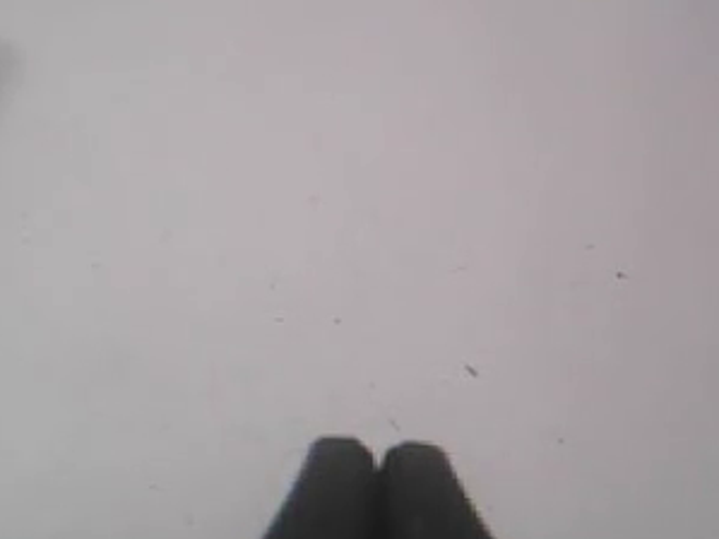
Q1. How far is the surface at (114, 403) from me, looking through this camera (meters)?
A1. 0.359

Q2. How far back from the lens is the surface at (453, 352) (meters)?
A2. 0.386

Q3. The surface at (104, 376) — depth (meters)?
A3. 0.368

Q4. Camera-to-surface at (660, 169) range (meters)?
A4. 0.484

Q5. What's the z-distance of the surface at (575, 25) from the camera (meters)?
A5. 0.591

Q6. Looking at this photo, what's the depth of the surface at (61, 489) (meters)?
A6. 0.332

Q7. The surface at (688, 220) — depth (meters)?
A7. 0.455

